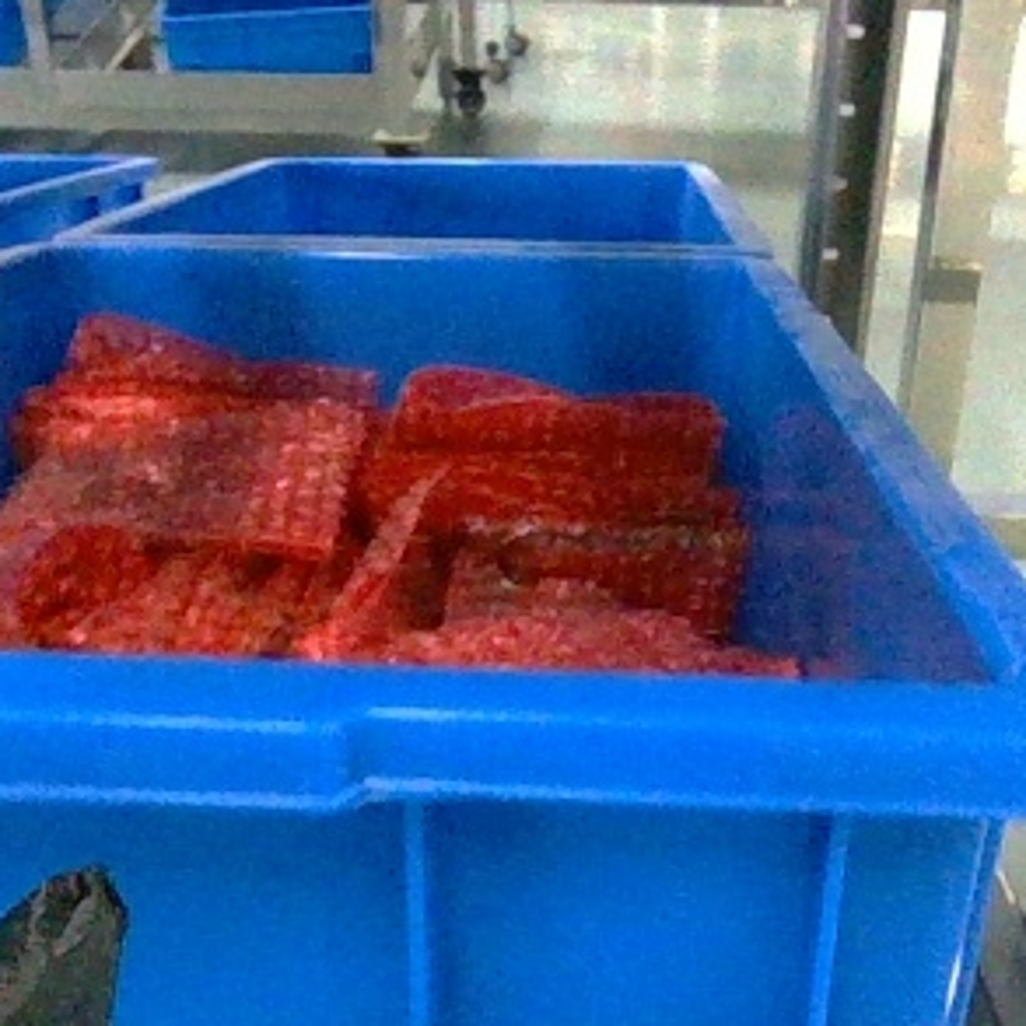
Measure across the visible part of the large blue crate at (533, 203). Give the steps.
True size ≈ 34.5 cm
Edges: (174, 196), (741, 208)
Size in the image = √((741 − 174)² + (208 − 196)²) = 567 px
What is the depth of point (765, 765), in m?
0.206
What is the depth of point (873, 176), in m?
0.910
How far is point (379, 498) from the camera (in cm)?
54.8
